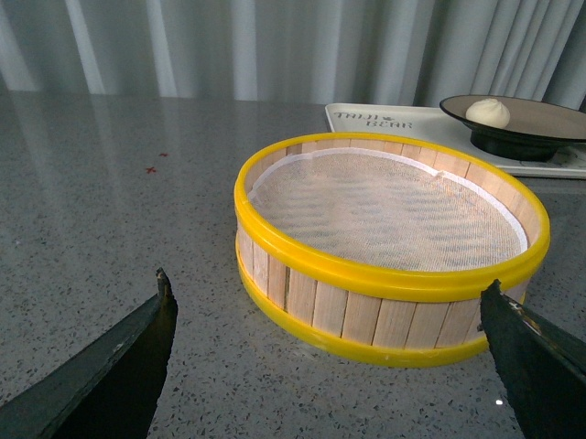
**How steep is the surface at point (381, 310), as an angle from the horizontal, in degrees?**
90 degrees.

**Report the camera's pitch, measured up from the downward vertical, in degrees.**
59 degrees.

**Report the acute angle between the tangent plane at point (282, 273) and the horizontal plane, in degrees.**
86 degrees.

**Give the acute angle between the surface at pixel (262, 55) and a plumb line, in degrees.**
3 degrees.

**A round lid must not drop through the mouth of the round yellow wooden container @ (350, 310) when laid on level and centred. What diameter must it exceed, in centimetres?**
21.1 cm.

